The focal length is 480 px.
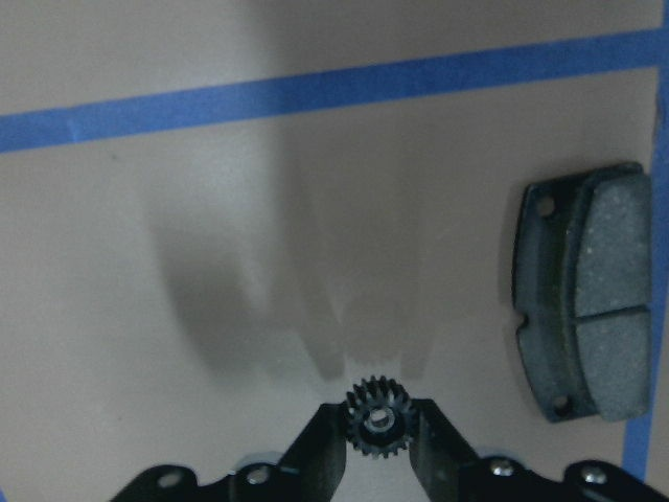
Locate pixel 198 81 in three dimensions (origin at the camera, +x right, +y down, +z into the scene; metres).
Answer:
(-0.038, -0.047, 0.133)

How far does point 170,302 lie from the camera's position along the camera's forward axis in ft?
0.51

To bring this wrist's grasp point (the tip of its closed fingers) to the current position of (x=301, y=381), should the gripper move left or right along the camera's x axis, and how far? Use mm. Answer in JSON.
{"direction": "left", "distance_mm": 25}

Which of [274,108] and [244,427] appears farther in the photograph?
[244,427]

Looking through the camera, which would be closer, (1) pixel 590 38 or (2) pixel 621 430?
(1) pixel 590 38

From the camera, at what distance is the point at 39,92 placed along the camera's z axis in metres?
0.13

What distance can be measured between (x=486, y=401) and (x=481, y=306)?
0.04 m

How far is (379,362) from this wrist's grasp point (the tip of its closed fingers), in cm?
2.1

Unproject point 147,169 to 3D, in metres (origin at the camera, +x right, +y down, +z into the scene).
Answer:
(-0.055, -0.024, 0.141)

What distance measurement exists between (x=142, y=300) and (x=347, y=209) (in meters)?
0.07

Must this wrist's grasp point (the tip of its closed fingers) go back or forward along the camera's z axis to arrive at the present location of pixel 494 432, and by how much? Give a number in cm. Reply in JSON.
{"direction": "forward", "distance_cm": 1.9}

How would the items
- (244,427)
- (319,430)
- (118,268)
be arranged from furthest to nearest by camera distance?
(244,427) → (118,268) → (319,430)

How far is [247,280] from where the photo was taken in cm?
15.4

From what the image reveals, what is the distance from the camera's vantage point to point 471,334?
0.541ft

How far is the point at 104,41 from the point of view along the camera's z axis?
0.423 feet

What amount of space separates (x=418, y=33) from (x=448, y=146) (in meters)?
0.03

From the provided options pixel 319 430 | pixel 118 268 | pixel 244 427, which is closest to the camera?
pixel 319 430

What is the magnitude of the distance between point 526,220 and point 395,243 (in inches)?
1.59

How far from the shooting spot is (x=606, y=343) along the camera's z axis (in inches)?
6.21

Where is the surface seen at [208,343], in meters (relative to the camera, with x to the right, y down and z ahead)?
(-0.043, 0.030, 0.161)

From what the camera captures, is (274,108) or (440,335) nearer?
(274,108)

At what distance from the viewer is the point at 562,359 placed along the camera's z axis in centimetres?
16.4

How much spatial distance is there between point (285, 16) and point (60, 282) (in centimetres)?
10.5

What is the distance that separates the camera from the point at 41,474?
0.579 feet

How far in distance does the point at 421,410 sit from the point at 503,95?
9.3cm

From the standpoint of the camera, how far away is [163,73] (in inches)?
5.21

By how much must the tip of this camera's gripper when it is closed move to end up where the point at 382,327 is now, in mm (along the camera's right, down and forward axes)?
(3, -32, 2)
